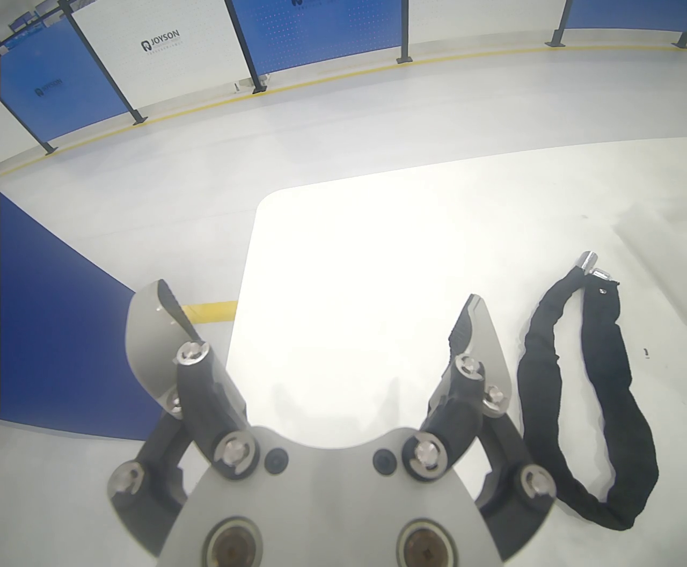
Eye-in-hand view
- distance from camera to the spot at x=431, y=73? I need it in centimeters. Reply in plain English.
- The camera is separated from the spot at x=431, y=73 by 220.3cm.
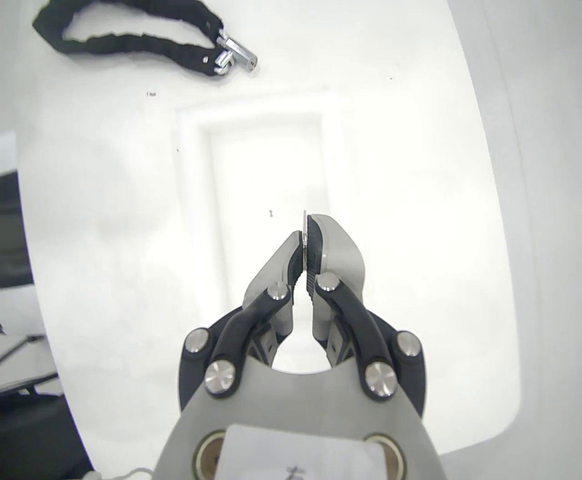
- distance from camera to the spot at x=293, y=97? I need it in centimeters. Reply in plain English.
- The camera is separated from the spot at x=293, y=97 by 24.2cm.
